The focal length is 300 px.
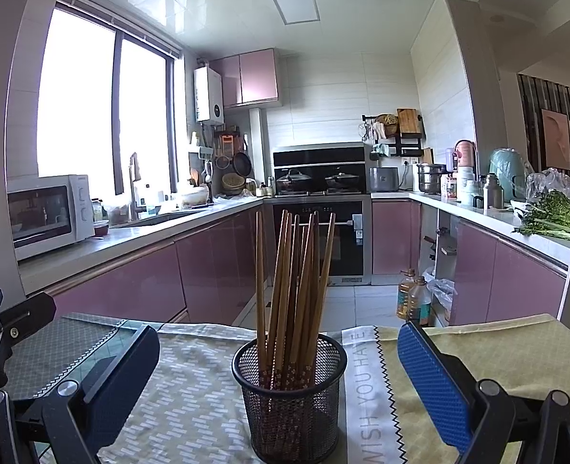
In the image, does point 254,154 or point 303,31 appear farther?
point 254,154

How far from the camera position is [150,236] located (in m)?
1.003

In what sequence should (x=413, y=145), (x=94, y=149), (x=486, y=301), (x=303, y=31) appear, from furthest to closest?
(x=413, y=145) > (x=303, y=31) > (x=94, y=149) > (x=486, y=301)

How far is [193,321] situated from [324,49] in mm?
2723

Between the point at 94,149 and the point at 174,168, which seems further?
the point at 174,168

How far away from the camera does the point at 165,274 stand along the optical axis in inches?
42.80

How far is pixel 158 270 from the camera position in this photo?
40.87 inches

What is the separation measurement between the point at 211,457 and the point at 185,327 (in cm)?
25.9

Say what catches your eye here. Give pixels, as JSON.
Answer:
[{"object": "black mesh cup", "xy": [290, 408]}]

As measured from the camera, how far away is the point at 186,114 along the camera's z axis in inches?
89.53

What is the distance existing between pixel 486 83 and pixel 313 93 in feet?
5.776

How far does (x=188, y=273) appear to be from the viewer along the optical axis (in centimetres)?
127.3

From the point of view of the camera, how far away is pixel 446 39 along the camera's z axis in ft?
4.942

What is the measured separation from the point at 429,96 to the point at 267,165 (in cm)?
172.2

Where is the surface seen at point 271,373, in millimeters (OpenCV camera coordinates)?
(-11, 118, 227)

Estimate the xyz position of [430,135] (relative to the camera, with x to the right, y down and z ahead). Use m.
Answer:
(1.356, -0.908, 2.414)

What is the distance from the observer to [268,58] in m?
2.503

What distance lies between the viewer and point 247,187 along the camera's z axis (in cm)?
283.6
